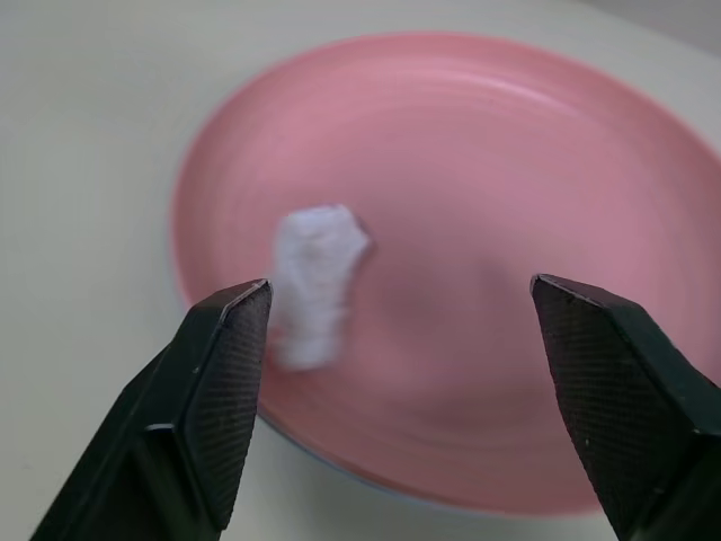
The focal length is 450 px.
What distance separates the small crumpled white scrap seen at (313, 278) from the camera in centimeters? Answer in JSON.
Answer: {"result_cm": 15}
If I'm looking through this camera, how far away is pixel (305, 122) in centimeters? Answer in JSON.
Answer: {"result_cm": 20}
I'd like the distance from the camera to pixel (283, 265). Report lengths in centimeters. Answer in JSON.
Answer: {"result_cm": 15}
How much farther away does pixel (394, 482) sit than pixel (167, 434) in centimeters? Answer in JSON.
Answer: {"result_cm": 4}
Where along the depth axis is pixel (290, 73), counting from the camera in centimeters? Answer in JSON.
Answer: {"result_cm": 20}
Guess how far pixel (362, 340) is from the lens. Report lengths in centimeters. Answer in JSON.
Answer: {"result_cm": 14}
how far pixel (290, 73) from the small crumpled white scrap seen at (313, 278)
Report lengths in centimeters. Answer in JSON.
Answer: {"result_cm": 10}
If I'm looking through this camera, how far away is pixel (452, 83) in centimeters? Answer in JSON.
Answer: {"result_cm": 22}
